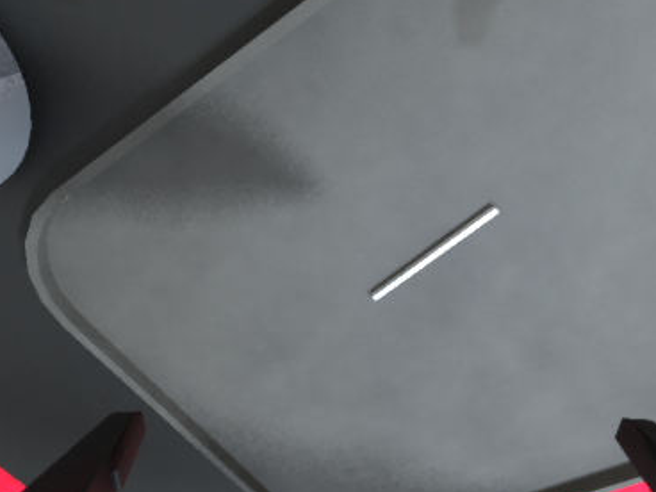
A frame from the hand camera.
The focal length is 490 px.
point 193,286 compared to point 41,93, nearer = point 41,93
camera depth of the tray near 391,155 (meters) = 0.182
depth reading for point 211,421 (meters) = 0.256
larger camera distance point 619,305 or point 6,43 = point 619,305
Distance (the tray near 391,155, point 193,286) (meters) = 0.102
